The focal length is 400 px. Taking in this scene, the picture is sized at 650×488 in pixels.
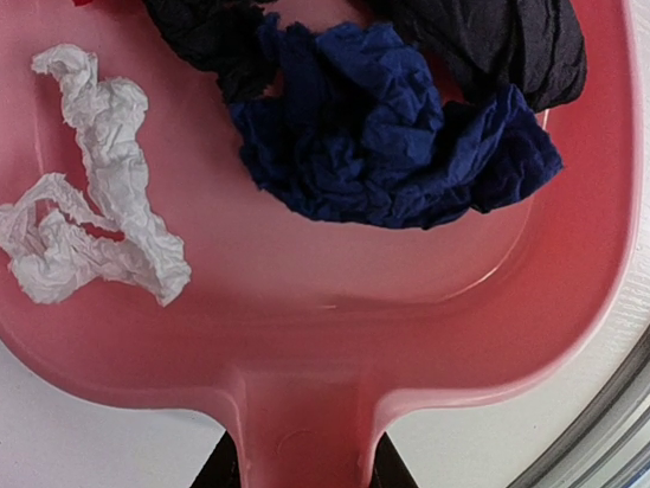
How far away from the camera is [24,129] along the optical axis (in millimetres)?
72

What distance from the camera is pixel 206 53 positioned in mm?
65

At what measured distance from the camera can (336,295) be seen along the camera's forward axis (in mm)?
96

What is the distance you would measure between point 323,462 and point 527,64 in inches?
3.09

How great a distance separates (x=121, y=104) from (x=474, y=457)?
17.9 centimetres

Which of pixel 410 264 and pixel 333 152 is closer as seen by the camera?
pixel 333 152

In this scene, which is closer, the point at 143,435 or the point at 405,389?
the point at 405,389

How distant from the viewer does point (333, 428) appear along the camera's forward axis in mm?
66

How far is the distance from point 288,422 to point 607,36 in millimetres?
102

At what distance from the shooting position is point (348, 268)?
0.312ft

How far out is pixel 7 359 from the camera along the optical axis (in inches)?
5.25

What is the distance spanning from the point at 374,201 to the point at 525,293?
45 millimetres

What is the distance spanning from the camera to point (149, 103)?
81 mm

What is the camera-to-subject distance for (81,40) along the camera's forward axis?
7.4cm

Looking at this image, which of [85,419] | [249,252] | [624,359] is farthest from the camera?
[85,419]

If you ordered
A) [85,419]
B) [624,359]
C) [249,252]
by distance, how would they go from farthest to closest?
[85,419] → [624,359] → [249,252]

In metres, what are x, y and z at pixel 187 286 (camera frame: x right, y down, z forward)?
(-0.033, 0.010, 0.094)

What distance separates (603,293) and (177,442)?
16.0 centimetres

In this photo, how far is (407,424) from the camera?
0.14 m

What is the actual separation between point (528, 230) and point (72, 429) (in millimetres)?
202

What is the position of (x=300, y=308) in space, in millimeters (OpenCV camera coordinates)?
(-6, 15, 96)

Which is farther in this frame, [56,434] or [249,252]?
[56,434]

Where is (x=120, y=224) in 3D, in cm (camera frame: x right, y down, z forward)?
(-4.1, -0.4, 7.4)
